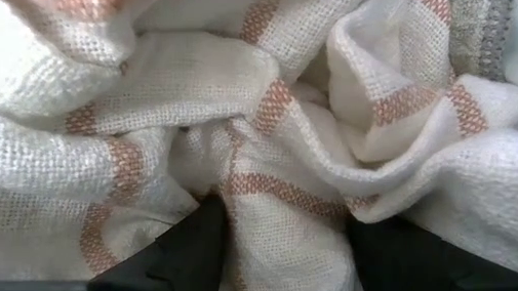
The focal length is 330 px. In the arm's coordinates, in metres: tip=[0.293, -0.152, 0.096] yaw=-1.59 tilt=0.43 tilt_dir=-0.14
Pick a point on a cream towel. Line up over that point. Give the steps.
Cream towel: at (262, 124)
Going straight down, the gripper lands at: (285, 215)
Offset right in the picture ~ -0.010 m
Offset up in the picture ~ 0.026 m
Picture right, in the arm's axes = (cos(yaw), sin(yaw)) = (cos(-1.59), sin(-1.59)) = (-0.019, -1.000)
Picture up, in the arm's axes = (-sin(yaw), cos(yaw)) = (1.000, -0.019)
Move = offset right * picture right + offset up * picture up = -0.010 * (-0.019, -1.000) + 0.026 * (1.000, -0.019) = (0.026, 0.010) m
New position = tip + move = (0.293, -0.152) + (0.026, 0.010) = (0.319, -0.142) m
Distance to move = sqrt(0.026**2 + 0.010**2) = 0.028 m
Lined up already (within 0.02 m)? 0.028 >= 0.02, so no
